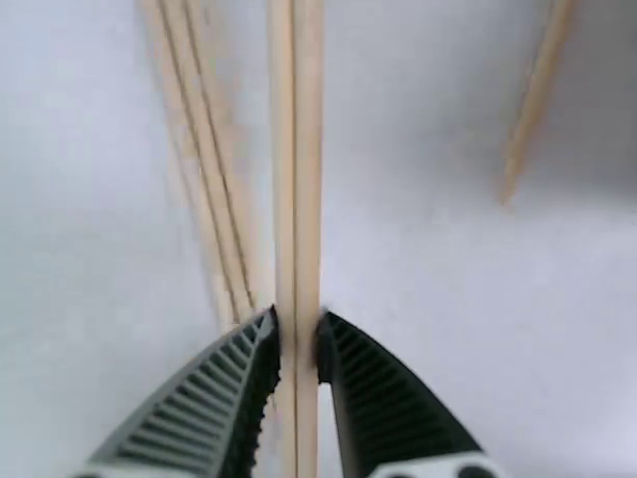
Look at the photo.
Give the depth of the spot at pixel (401, 286) relative to the camera. -> Roughly 18.0 centimeters.
If you stretched a string from the spot at pixel (439, 52) straight to the spot at pixel (401, 286), how long would it be? -> I get 8.3 centimeters.
How far from the camera would you say the spot at pixel (394, 399) is? -> The spot at pixel (394, 399) sits about 9.5 centimeters away.
At what distance from the camera does the spot at pixel (422, 372) appear? -> I'd estimate 19.6 centimeters.
Tell me which of the spot at pixel (439, 52) and the spot at pixel (224, 323) sits nearer to the lens. -> The spot at pixel (439, 52) is closer to the camera.
Judging from the image, how far is the spot at pixel (224, 323) from the spot at pixel (422, 372)? -> Best guess: 8.4 centimeters.
What distance is the spot at pixel (342, 212) from the camera at? -> 16.8 centimeters.
